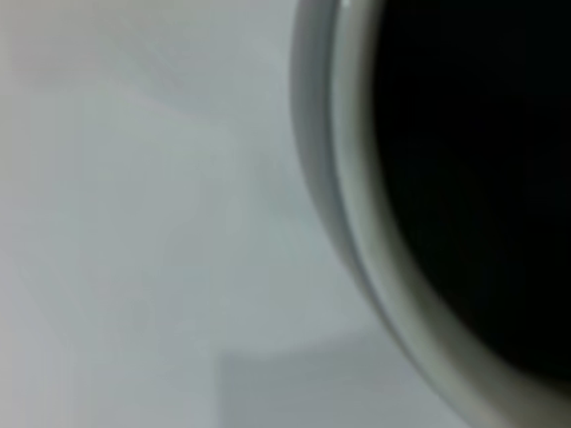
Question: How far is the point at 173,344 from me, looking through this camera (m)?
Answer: Estimated at 0.188m.

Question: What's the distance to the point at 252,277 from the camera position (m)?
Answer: Estimated at 0.185m.

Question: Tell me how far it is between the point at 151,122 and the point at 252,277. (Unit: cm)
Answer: Approximately 4.1cm.

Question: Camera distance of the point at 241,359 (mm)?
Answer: Approximately 188mm.

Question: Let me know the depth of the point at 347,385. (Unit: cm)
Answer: The depth is 18.9cm.

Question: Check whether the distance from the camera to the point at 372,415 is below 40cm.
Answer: yes

